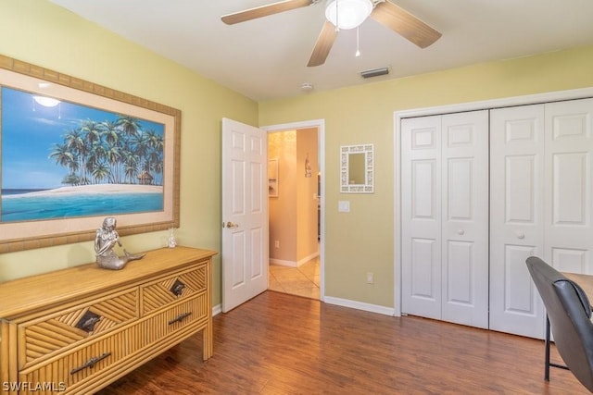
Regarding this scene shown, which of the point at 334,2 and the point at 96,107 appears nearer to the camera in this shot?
the point at 334,2

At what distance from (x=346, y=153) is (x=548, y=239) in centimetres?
191

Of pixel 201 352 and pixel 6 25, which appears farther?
pixel 201 352

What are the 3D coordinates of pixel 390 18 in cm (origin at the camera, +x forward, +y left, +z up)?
(140, -47, 90)

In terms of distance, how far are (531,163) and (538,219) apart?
1.58 ft

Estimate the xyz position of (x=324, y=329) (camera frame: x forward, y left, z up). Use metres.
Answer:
(2.56, -0.26, -1.21)

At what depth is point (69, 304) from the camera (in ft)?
4.41

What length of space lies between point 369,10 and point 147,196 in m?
2.00

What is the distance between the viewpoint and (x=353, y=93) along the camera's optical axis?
3.04m

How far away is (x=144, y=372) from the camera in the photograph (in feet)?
6.37

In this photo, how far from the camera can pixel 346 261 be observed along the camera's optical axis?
3100 mm

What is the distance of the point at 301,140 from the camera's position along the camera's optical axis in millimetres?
4738

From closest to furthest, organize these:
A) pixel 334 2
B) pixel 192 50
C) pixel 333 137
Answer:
pixel 334 2, pixel 192 50, pixel 333 137

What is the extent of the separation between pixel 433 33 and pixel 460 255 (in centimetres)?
202

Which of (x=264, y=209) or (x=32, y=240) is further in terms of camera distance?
(x=264, y=209)

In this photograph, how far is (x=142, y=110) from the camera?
7.22 feet

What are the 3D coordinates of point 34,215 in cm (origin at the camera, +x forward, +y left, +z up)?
(163, 152, -10)

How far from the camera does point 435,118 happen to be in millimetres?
2709

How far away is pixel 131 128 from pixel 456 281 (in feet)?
10.2

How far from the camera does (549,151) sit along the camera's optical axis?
2.31 m

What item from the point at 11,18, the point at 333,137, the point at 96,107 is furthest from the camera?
the point at 333,137

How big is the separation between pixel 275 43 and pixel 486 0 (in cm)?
139

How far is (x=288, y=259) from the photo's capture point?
4.71m
